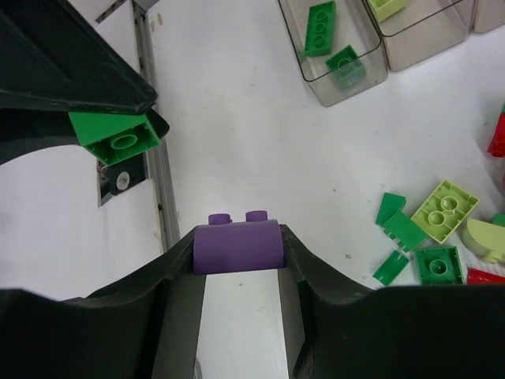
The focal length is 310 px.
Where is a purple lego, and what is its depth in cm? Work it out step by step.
Location: (237, 247)
Opposite edges: (193, 245), (281, 238)
Size in the image = √((281 - 193)² + (245 - 238)²) = 88 px
Actual size ≈ 3.3 cm
Depth = focal length × actual size / size in the image = 310 × 3.3 / 88 = 11.6 cm
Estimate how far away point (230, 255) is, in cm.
11.2
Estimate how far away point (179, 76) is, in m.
0.495
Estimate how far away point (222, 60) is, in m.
0.456
